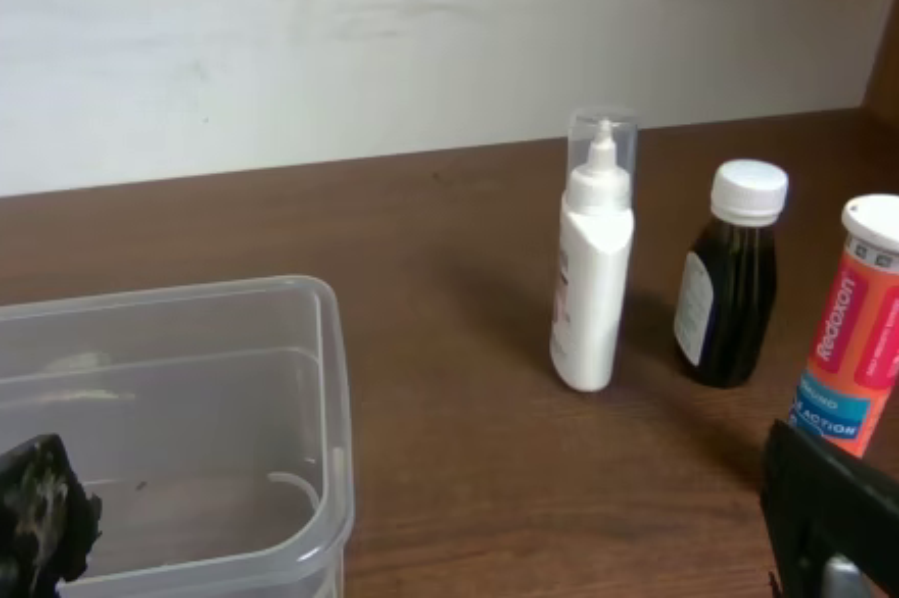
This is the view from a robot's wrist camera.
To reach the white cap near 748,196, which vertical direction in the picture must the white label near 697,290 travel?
Up.
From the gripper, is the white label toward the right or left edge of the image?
Right.
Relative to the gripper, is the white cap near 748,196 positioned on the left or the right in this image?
Right.
